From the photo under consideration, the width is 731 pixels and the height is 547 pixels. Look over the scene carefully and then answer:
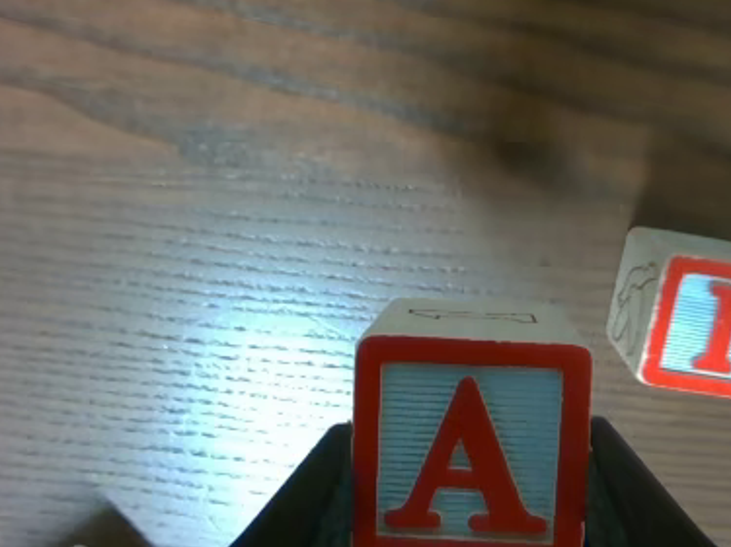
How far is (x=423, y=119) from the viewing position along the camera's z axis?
0.501ft

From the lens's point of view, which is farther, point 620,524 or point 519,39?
point 519,39

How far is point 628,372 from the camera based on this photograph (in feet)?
0.53

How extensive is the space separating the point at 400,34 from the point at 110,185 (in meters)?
0.08

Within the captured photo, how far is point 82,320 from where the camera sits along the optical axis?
0.18m

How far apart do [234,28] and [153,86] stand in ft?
0.08

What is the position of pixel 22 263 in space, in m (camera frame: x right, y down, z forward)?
(-0.087, -0.003, 0.176)

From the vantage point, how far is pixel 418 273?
163mm

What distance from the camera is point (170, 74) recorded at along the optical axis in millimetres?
158

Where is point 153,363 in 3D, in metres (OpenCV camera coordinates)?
(-0.055, 0.023, 0.179)

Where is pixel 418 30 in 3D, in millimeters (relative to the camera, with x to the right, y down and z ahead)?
(13, -58, 147)

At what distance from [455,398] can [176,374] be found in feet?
0.38

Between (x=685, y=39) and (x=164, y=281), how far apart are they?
5.65 inches

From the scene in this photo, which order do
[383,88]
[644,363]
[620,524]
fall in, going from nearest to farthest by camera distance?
[620,524] < [644,363] < [383,88]

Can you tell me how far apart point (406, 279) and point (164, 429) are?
0.259 ft

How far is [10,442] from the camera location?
191 mm

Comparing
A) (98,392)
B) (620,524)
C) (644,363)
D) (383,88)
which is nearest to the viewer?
(620,524)

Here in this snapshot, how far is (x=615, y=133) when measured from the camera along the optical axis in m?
0.15

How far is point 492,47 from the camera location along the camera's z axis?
146mm

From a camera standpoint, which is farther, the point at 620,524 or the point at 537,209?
the point at 537,209

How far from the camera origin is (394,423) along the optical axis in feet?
0.27

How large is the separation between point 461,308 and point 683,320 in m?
0.06
